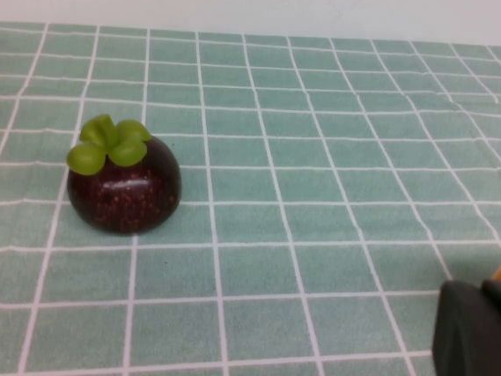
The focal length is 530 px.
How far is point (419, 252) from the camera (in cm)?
36.2
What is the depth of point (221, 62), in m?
0.53
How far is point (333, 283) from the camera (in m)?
0.33
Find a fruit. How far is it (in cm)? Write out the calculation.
Pixel: (124, 173)
Edge pixels: (69, 173), (180, 173)
Span in pixels = 180 − 69 = 111 px
True span ≈ 6.5 cm
Depth = focal length × true span / span in pixels = 530 × 6.5 / 111 = 31.0 cm
